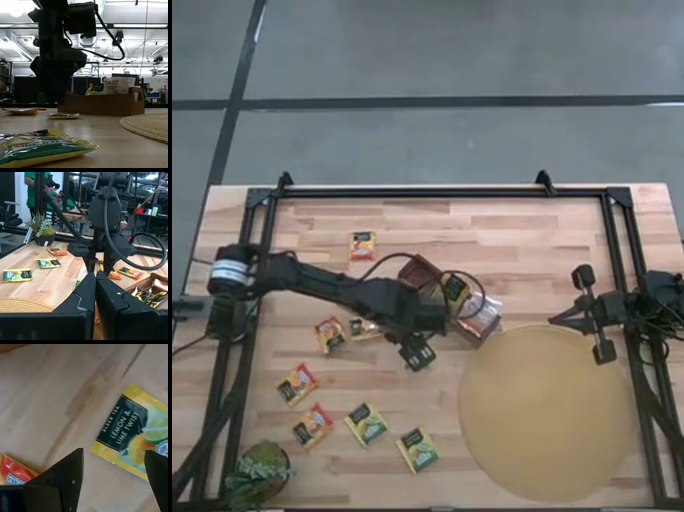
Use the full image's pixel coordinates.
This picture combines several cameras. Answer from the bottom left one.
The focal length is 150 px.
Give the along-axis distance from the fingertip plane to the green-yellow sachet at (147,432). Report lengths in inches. 1.0 inches
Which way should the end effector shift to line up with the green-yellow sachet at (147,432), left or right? right
